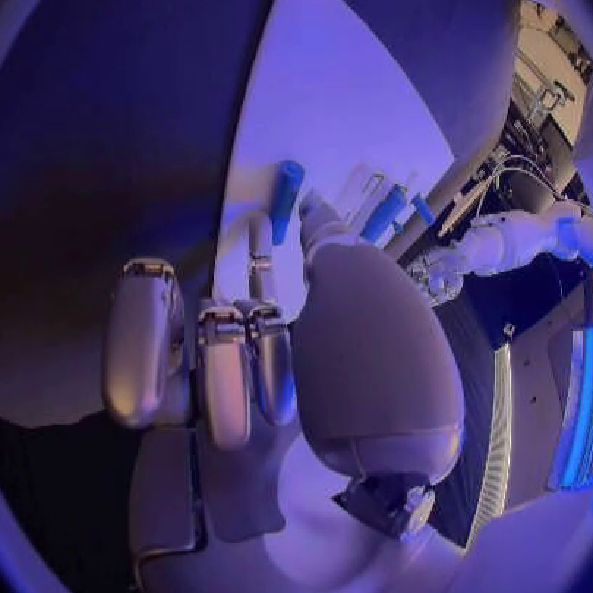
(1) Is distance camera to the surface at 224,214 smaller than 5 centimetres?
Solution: No.
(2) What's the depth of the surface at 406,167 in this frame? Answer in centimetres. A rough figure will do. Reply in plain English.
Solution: The surface at 406,167 appears at a camera distance of 19 centimetres.
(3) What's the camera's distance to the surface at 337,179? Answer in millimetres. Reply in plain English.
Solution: The surface at 337,179 has a depth from the camera of 143 millimetres.
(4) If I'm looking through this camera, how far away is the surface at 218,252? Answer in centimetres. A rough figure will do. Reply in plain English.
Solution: In this image, the depth of the surface at 218,252 is roughly 13 centimetres.
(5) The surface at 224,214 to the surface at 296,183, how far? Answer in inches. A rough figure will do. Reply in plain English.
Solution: A straight line from the surface at 224,214 to the surface at 296,183 would be 2 inches long.
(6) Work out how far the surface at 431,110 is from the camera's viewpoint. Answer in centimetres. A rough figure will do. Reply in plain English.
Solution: From the lens, the surface at 431,110 is about 13 centimetres away.
